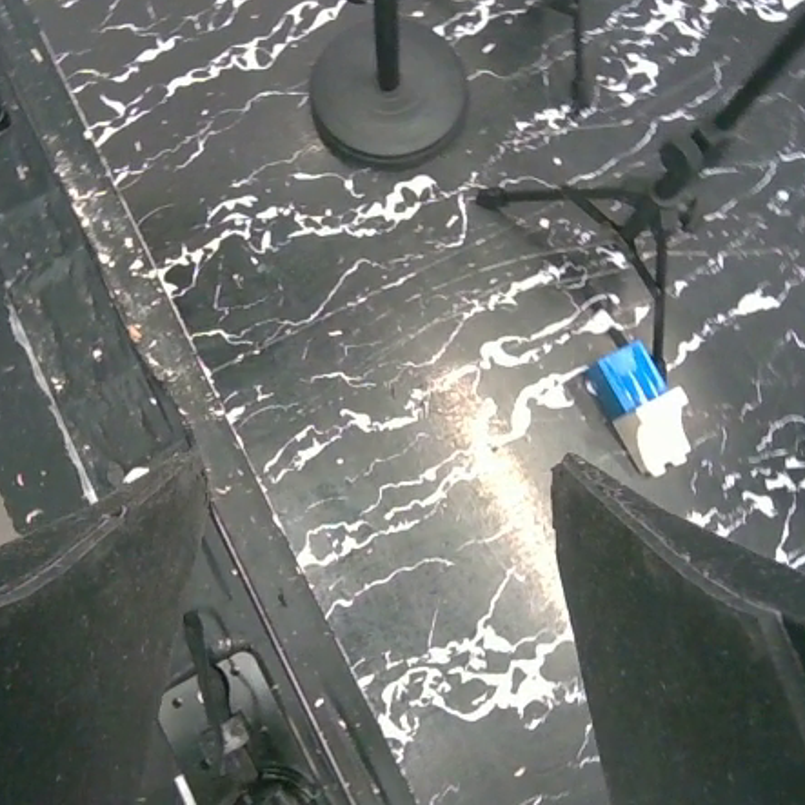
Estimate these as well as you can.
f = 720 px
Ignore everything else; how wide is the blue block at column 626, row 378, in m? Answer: 0.04 m
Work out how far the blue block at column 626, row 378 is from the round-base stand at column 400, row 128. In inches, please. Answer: 9 in
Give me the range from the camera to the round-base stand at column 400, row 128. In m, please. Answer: 0.50 m
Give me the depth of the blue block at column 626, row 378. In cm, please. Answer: 45 cm
